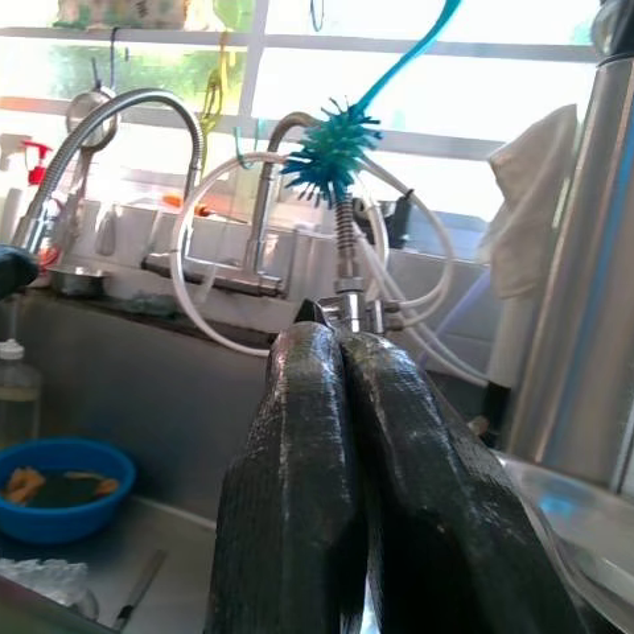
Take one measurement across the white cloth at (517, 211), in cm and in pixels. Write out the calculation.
Actual size ≈ 14.7 cm
Endpoints: (496, 294), (540, 121)
Apparent size = sqrt((540 - 496)^2 + (294 - 121)^2) = 179 px
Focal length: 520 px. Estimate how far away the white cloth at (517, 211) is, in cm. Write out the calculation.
Depth = focal length * actual size / apparent size = 520 * 14.7 / 179 = 42.7 cm
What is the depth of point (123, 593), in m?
0.50
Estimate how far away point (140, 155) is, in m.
0.75
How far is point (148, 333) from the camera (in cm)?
63.2
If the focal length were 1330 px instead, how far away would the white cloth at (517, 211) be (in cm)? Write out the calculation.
Depth = focal length * actual size / apparent size = 1330 * 14.7 / 179 = 109.2 cm
